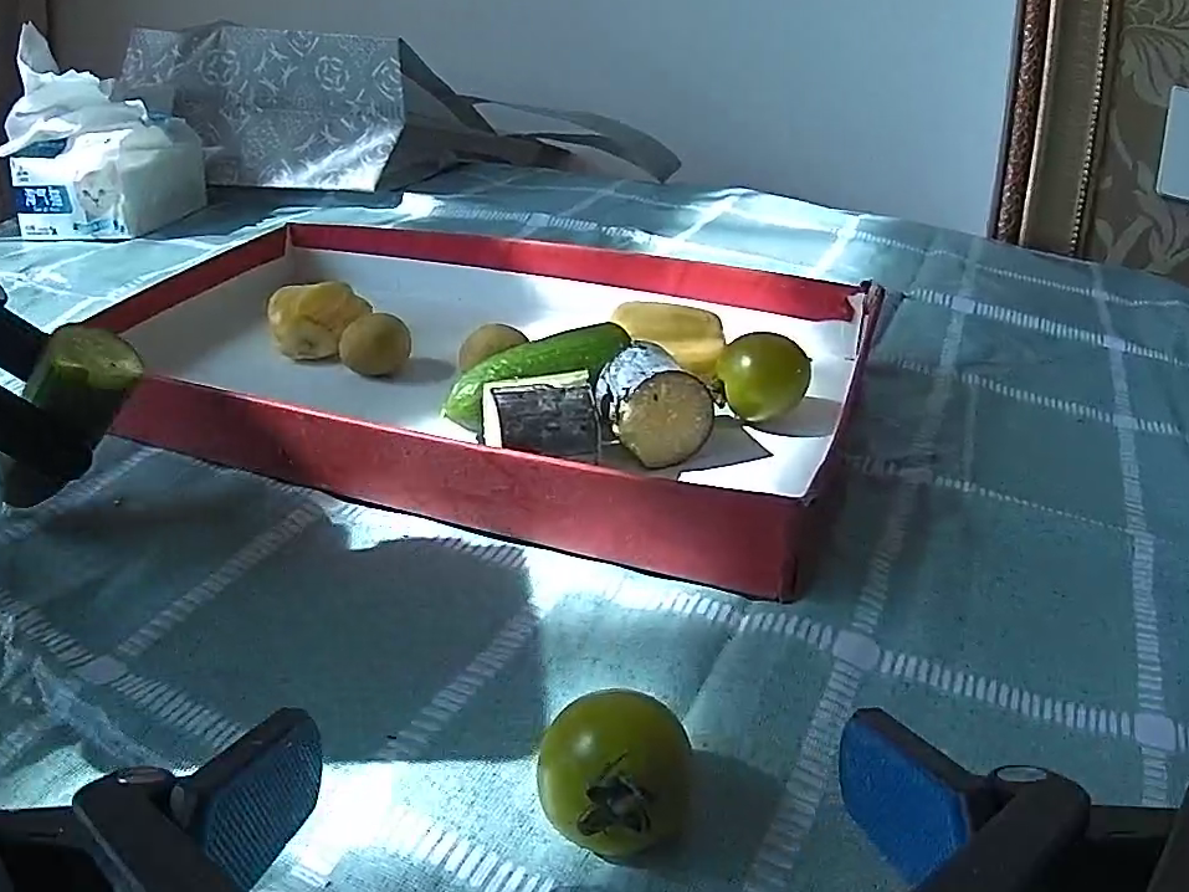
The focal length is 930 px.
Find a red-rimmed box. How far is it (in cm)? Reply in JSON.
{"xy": [738, 516], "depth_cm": 25.0}
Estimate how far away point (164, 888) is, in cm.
6.8
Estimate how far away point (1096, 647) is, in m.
0.245
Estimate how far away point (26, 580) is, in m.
0.260
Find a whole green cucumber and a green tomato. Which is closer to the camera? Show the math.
Whole green cucumber: pixel (587, 347), depth ≈ 33.3 cm
Green tomato: pixel (614, 762), depth ≈ 17.6 cm
Compare the depths: 17.6 < 33.3
Answer: green tomato
